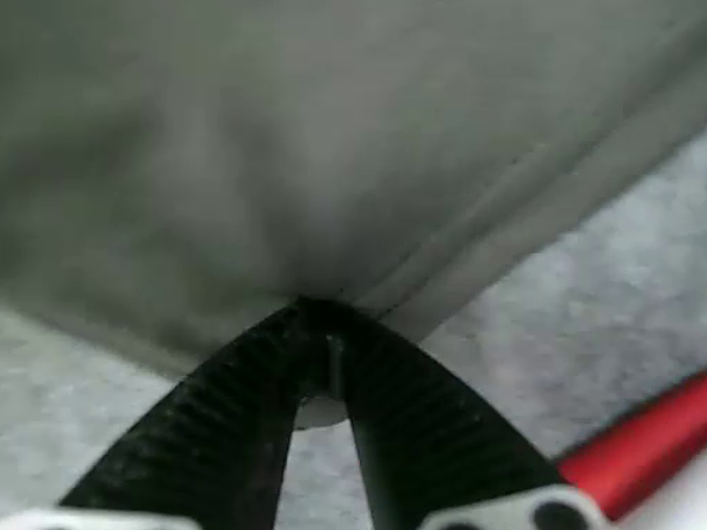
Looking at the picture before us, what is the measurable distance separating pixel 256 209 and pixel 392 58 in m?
0.040

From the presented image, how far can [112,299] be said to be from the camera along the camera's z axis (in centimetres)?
13.5

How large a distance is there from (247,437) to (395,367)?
0.029 m

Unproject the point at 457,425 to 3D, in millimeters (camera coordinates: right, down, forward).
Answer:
(16, 25, 98)

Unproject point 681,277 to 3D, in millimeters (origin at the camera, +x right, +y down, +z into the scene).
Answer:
(65, 2, 125)

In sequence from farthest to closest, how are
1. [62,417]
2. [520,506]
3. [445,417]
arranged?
1. [62,417]
2. [445,417]
3. [520,506]

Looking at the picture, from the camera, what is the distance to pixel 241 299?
0.451ft

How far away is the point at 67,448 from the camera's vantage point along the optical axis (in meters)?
0.159

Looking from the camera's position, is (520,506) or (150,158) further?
(150,158)

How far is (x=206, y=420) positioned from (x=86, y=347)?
0.184 ft

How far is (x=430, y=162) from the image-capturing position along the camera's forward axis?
0.411ft

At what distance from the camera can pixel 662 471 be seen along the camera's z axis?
0.454 ft

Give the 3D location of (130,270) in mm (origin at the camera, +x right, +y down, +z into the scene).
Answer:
(-46, 1, 134)

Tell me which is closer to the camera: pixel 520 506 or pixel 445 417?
pixel 520 506

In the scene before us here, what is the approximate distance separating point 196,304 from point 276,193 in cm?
3.0

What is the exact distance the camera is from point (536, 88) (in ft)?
0.398

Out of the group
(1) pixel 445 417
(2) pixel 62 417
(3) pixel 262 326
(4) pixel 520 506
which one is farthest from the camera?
(2) pixel 62 417

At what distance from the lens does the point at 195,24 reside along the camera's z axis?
0.373 feet

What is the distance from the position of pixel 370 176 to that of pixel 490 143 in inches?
0.97

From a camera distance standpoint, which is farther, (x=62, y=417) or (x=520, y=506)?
(x=62, y=417)

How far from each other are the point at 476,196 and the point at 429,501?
0.062m

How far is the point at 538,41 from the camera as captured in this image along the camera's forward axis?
0.118 meters

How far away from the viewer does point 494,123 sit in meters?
0.124
